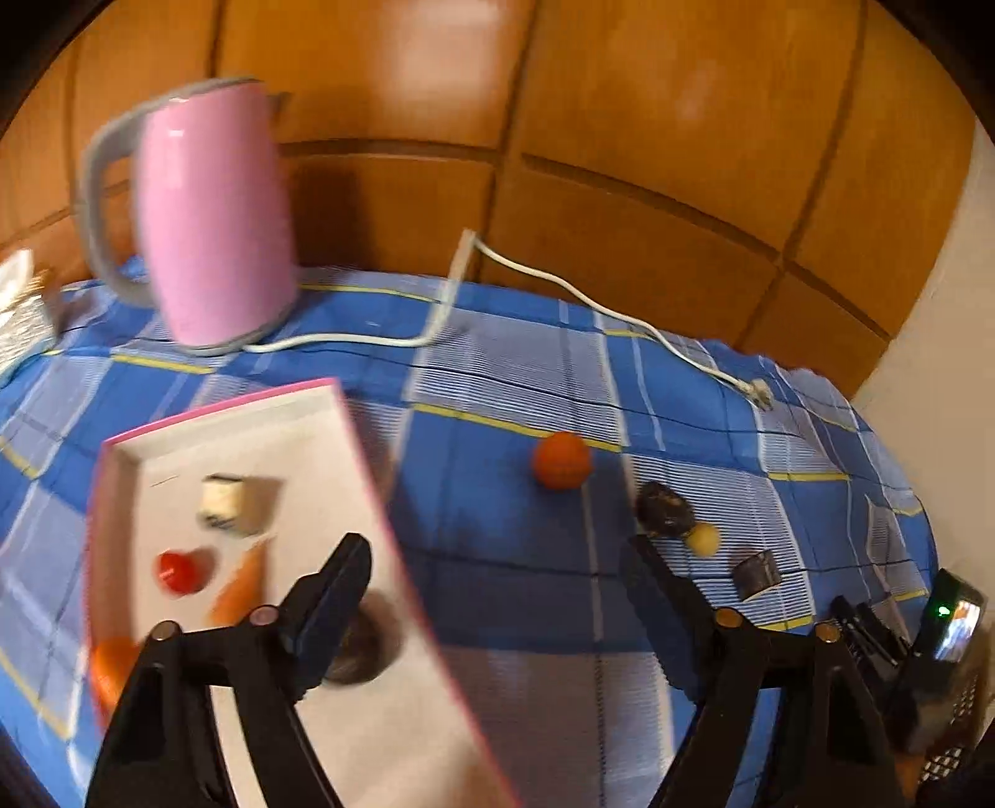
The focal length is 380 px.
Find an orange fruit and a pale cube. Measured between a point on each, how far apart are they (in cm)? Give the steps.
Orange fruit: pixel (561, 460), depth ≈ 23.5 cm
Pale cube: pixel (221, 501), depth ≈ 16.2 cm
Difference across the image ≈ 18.6 cm
Depth difference = 23.5 − 16.2 = 7.3 cm
Total distance = √(difference across the image² + depth difference²) = √(18.6² + 7.3²) = 20.0 cm
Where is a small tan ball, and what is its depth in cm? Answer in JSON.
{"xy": [703, 538], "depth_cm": 22.7}
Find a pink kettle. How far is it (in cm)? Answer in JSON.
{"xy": [218, 224], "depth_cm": 20.0}
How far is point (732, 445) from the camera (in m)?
0.328
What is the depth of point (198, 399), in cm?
23.5
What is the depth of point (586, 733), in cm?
14.7
